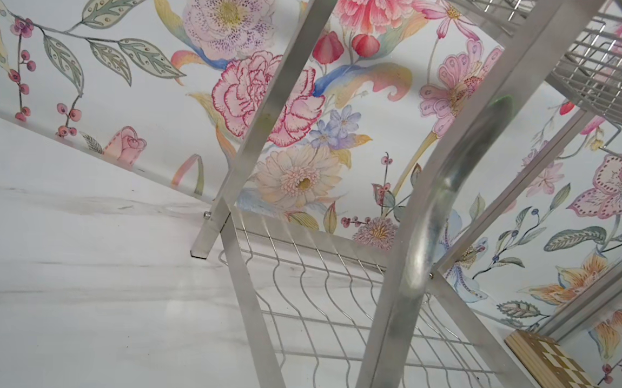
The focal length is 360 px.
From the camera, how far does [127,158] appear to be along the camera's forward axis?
519mm

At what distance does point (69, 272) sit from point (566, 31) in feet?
1.203

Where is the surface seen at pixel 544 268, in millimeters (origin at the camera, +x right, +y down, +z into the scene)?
(447, 141, 803)

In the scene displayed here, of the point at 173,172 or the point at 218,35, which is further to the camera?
the point at 173,172

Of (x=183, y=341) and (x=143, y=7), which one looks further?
(x=143, y=7)

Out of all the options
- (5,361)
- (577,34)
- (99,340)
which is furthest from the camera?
(99,340)

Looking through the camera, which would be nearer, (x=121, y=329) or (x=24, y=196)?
(x=121, y=329)

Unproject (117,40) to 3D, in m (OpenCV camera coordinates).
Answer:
(-0.255, -0.188, 0.453)

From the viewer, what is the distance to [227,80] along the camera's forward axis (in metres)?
0.510

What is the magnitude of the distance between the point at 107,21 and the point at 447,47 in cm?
45.9

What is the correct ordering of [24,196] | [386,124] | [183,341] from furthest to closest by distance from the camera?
[386,124] > [24,196] > [183,341]

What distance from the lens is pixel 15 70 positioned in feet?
1.427

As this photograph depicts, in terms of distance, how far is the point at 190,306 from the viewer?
35.1 centimetres

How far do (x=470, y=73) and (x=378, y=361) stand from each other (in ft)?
1.702

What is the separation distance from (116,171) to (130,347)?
0.262 metres

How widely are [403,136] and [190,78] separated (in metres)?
0.337

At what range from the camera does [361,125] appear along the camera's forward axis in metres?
0.588

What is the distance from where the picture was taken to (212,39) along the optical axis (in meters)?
0.483

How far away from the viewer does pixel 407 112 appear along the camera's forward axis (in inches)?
23.48

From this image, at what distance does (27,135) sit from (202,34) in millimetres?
256

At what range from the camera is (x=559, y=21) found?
15.7 centimetres

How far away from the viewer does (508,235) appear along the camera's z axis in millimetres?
753

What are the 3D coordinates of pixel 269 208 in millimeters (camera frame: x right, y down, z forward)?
(-76, 24, 612)
